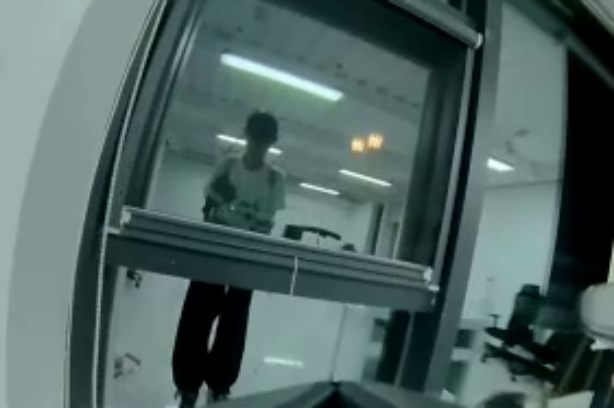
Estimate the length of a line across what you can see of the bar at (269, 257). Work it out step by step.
True size ~ 11.4 cm
Endpoints: (265, 290), (273, 236)
Size in the image = sqrt((273 - 265)**2 + (290 - 236)**2) = 55 px
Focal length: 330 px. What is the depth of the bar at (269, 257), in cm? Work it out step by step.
Depth = focal length * true size / size in the image = 330 * 11.4 / 55 = 68.4 cm
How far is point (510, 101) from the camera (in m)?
1.188
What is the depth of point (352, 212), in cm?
80.9
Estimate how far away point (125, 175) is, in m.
0.552
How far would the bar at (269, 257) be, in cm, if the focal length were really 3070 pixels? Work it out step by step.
Depth = focal length * true size / size in the image = 3070 * 11.4 / 55 = 636.3 cm
